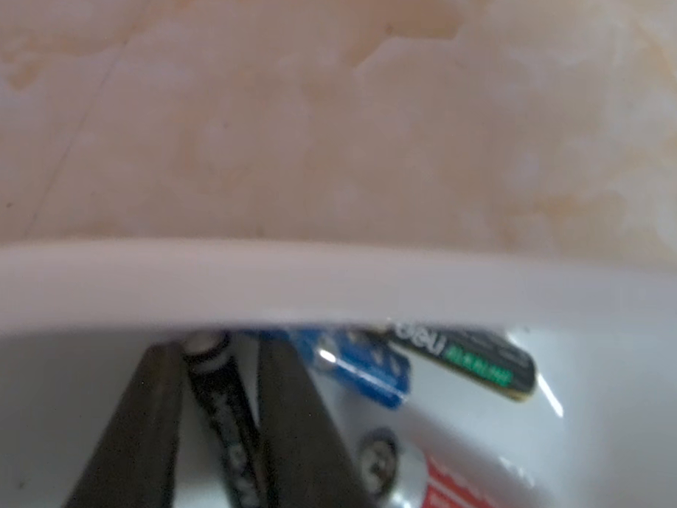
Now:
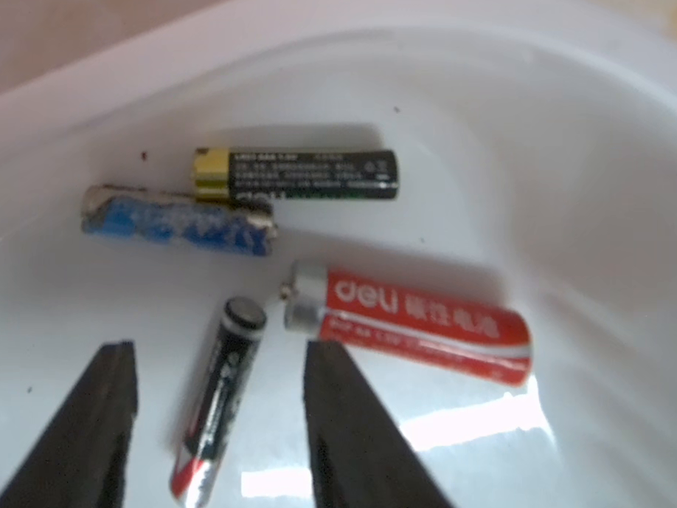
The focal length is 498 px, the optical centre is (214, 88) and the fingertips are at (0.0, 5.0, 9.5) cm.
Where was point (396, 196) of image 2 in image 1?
[519, 398]
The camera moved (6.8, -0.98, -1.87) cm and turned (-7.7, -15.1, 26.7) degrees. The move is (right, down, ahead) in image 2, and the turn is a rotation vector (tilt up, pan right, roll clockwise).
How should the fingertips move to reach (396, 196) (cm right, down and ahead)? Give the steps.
In image 1: (519, 398)
Lens distortion: small
Without the rotation = (519, 398) rotated by (7.7, 15.1, -26.7) degrees = (836, 150)
Parallax in x = 836 - 396 = 440 px
Pixels from centre = 836 - 214 = 622 px
Depth = (focal length × move right - pixels from centre × move ahead) / parallax = (498 × 6.8 - 622 × (-1.87)) / 440 = (3386.4 - (-1163.14)) / 440 = 4549.54 / 440 = 10.3 cm
Right of the camera = (x - centre x) × depth / focal length = (396 - 214) × 10.3 / 498 = 3.8 cm
Down from the camera = (y - centre y) × depth / focal length = (196 - 88) × 10.3 / 498 = 2.2 cm
From the fingertips = (right, down, depth) - fingertips = (3.8, 2.2, 10.3) - (0.0, 5.0, 9.5) = (3.8, -2.8, 0.8) cm
Between the fingers? no
